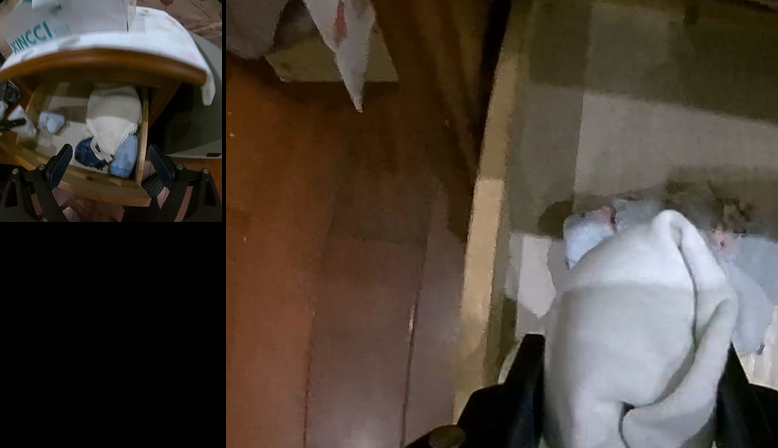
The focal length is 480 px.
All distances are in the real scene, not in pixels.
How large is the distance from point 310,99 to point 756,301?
0.555 meters

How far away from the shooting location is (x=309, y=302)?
0.505 meters

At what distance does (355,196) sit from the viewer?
530 millimetres

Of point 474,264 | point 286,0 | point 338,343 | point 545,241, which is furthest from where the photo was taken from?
point 338,343

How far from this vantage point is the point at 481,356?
15.8 cm

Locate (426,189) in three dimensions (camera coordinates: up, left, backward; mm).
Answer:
(37, 84, -527)

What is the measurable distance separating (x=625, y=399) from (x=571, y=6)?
0.239 m

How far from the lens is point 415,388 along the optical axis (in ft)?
1.566

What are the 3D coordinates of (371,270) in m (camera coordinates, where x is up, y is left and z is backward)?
(-0.050, 0.143, -0.509)

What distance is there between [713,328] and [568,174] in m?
0.157

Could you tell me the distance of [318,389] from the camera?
1.581ft

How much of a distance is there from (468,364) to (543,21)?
19.7 centimetres

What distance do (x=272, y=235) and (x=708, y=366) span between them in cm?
53.9

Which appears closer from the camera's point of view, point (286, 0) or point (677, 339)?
point (677, 339)

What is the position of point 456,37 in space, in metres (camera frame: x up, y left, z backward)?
(0.066, 0.019, -0.163)

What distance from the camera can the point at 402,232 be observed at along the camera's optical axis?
51.7 centimetres

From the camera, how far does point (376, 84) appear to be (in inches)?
22.16

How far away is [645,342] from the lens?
9.7cm

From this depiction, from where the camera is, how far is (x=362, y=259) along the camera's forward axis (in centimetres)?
51.3

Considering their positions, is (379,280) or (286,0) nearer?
(286,0)

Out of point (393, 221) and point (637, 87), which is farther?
point (393, 221)

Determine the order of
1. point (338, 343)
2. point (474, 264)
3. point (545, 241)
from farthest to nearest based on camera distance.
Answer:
point (338, 343), point (545, 241), point (474, 264)

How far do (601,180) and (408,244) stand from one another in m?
0.314
